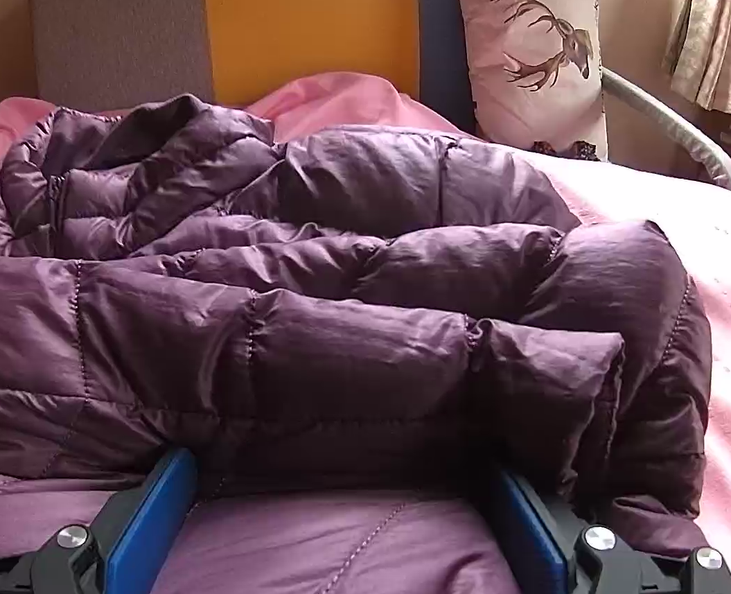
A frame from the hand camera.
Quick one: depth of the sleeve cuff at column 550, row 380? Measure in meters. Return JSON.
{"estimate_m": 0.088}

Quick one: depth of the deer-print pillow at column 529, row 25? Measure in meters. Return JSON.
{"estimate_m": 0.588}

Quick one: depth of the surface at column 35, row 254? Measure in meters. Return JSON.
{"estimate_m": 0.141}

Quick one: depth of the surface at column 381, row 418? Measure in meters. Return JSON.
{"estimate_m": 0.099}

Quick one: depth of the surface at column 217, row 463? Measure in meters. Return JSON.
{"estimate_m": 0.099}

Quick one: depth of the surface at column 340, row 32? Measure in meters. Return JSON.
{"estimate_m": 0.660}

